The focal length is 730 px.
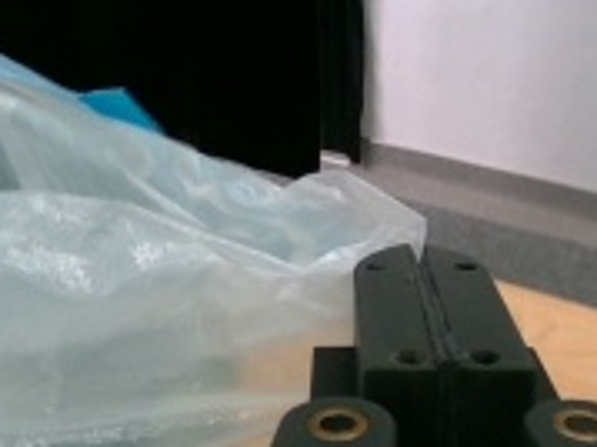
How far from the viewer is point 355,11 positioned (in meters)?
1.902

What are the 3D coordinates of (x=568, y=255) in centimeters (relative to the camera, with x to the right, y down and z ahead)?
(63.5, 7.5, 166.0)

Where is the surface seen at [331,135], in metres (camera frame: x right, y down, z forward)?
(0.097, -0.247, 2.069)

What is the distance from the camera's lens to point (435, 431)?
78 mm

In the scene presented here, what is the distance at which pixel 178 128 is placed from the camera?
1674 mm

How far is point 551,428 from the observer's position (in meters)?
0.068

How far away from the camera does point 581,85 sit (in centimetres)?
168.1

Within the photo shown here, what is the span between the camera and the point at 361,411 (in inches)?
2.77

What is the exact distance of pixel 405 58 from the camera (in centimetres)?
190.5

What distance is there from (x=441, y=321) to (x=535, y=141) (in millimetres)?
1825

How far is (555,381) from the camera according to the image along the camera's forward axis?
0.392m

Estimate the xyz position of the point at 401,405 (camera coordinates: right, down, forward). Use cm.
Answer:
(1.1, 2.0, 7.8)

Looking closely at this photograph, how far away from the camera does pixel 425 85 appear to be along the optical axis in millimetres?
1904
